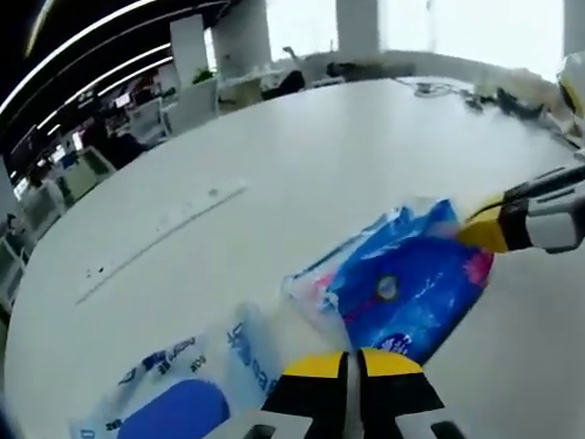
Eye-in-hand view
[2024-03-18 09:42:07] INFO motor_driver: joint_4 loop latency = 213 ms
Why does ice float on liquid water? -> Ice floats because it is less dense than liquid water.
Guess how far the white tabletop at (297, 179) is from the lens. Measure in inches. Answer in a sentence. -> The image puts the white tabletop at (297, 179) at a depth of 12.4 inches.
How far is the white tabletop at (297, 179) away from the long faint strip at (161, 238) (inches)? Answer in a sentence. -> The actual distance between the white tabletop at (297, 179) and the long faint strip at (161, 238) is close to 7.4 inches.
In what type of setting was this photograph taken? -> An open-plan office
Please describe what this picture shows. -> The picture shows a wrist or gripper camera's view of two plastic packages, one of them deep blue, on a pale surface in an office, with black and yellow gripper parts at the edges.
Say the depth of the point at (162, 407). Measure in inches. Answer in a sentence. -> The image puts the point at (162, 407) at a depth of 4.4 inches.
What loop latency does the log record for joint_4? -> 213 ms
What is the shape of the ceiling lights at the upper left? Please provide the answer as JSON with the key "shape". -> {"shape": "long, narrow strips"}
